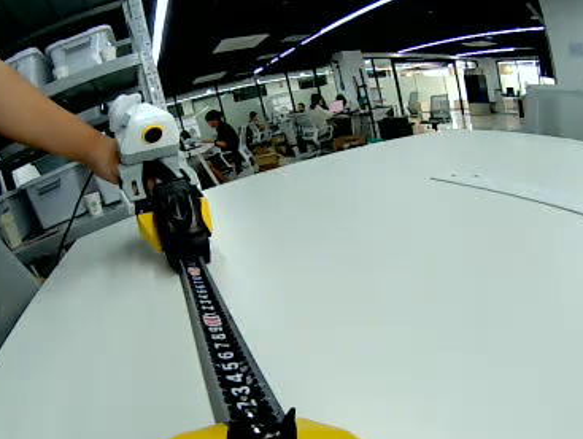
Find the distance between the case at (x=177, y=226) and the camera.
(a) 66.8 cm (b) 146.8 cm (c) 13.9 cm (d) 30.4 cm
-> d
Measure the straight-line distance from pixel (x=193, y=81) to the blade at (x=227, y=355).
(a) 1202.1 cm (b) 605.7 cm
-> b
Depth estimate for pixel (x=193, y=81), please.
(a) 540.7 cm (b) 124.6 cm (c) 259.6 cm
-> a
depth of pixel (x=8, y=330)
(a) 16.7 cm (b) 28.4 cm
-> b
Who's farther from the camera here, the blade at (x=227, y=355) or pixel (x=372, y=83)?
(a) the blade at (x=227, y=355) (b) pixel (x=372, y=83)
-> b
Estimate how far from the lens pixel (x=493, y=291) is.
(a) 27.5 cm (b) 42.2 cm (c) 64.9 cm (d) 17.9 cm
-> d
